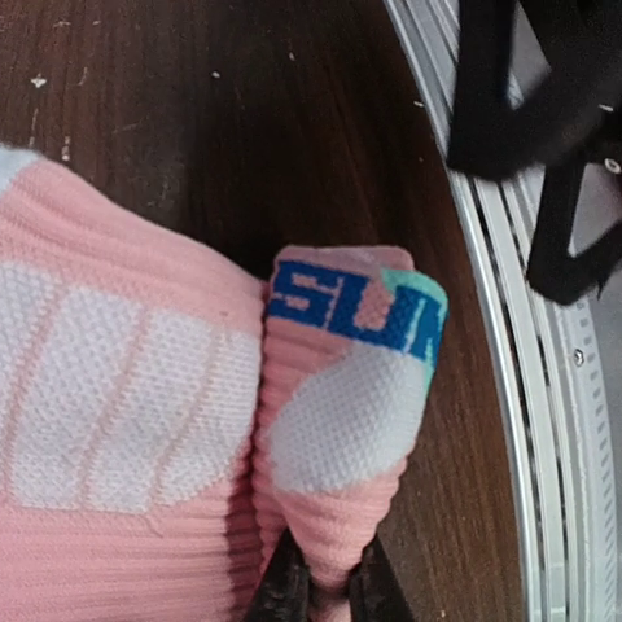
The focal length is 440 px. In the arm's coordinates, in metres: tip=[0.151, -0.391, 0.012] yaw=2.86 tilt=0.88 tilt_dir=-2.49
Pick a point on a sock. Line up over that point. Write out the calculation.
Sock: at (354, 318)
Going straight down, the gripper lands at: (300, 539)
Offset right in the picture ≈ -0.011 m, after correcting for the viewing angle (in raw pixels, the point is right of the landing spot)
Offset up in the picture ≈ 0.049 m
Picture right, in the arm's axes = (cos(yaw), sin(yaw)) = (cos(2.86), sin(2.86)) = (-0.961, 0.278)
Picture up, in the arm's axes = (-sin(yaw), cos(yaw)) = (-0.278, -0.961)
Move = offset right × picture right + offset up × picture up = -0.011 × (-0.961, 0.278) + 0.049 × (-0.278, -0.961) = (-0.003, -0.050) m
New position = tip + move = (0.151, -0.391) + (-0.003, -0.050) = (0.148, -0.441) m
Distance to move = √((-0.003)² + (-0.050)²) = 0.050 m
Lined up already (within 0.02 m)? 0.050 ≥ 0.02, so no
